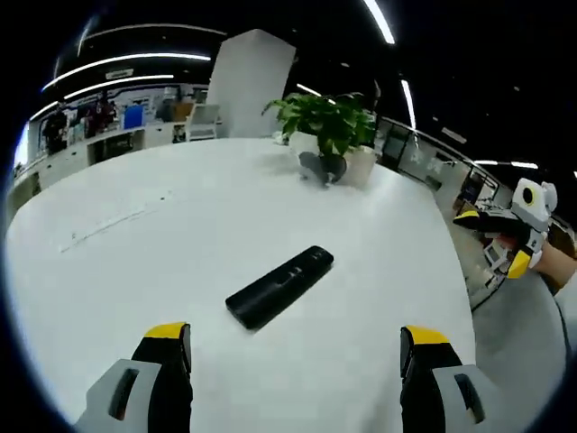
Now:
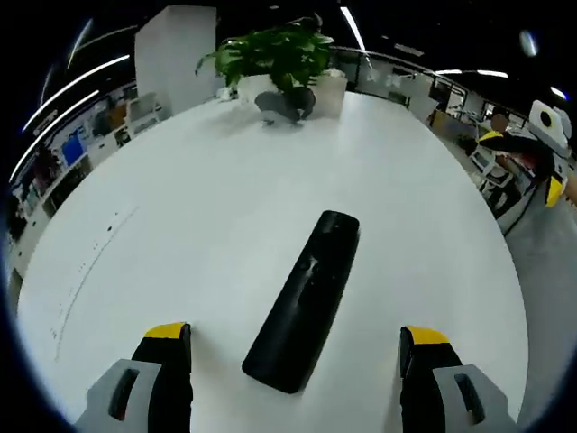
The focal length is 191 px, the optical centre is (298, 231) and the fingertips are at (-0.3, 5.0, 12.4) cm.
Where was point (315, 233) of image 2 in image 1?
[303, 253]
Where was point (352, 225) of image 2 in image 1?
[328, 258]
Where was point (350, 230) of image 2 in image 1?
[326, 261]
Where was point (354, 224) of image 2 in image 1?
[330, 259]
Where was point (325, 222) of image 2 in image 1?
[313, 251]
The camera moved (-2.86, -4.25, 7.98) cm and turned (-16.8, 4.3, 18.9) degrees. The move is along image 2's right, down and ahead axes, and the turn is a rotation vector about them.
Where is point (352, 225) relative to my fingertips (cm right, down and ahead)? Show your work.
Same point in image 1: (328, 258)
Lens distortion: small
With the camera's turn undone = (328, 258) rotated by (16.8, -4.3, -18.9) degrees = (312, 194)
Shift in x = 312 - 352 = -40 px
Pixels from centre = 312 - 298 = 14 px
Depth = (focal length * move right - pixels from centre * move ahead) / shift = (191 * (-2.86) - 14 * 7.98) / (-40) = (-546.26 - 111.72) / (-40) = -657.98 / (-40) = 16.4 cm
Right of the camera = (x - centre x) * depth / focal length = (352 - 298) * 16.4 / 191 = 4.6 cm
Down from the camera = (y - centre y) * depth / focal length = (225 - 231) * 16.4 / 191 = -0.5 cm
From the fingertips = (right, down, depth) - fingertips = (4.6, -0.5, 16.4) - (-0.3, 5.0, 12.4) = (4.9, -5.5, 4.0) cm
Would the fingertips close on that exact spot? no
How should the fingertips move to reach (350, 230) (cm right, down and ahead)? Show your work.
Same point in image 1: (326, 261)
Lens distortion: small
With the camera's turn undone = (326, 261) rotated by (16.8, -4.3, -18.9) degrees = (311, 197)
Shift in x = 311 - 350 = -39 px
Pixels from centre = 311 - 298 = 13 px
Depth = (focal length * move right - pixels from centre * move ahead) / shift = (191 * (-2.86) - 13 * 7.98) / (-39) = (-546.26 - 103.74) / (-39) = -650 / (-39) = 16.7 cm
Right of the camera = (x - centre x) * depth / focal length = (350 - 298) * 16.7 / 191 = 4.5 cm
Down from the camera = (y - centre y) * depth / focal length = (230 - 231) * 16.7 / 191 = -0.1 cm
From the fingertips = (right, down, depth) - fingertips = (4.5, -0.1, 16.7) - (-0.3, 5.0, 12.4) = (4.8, -5.1, 4.3) cm
Would the fingertips close on that exact spot? no
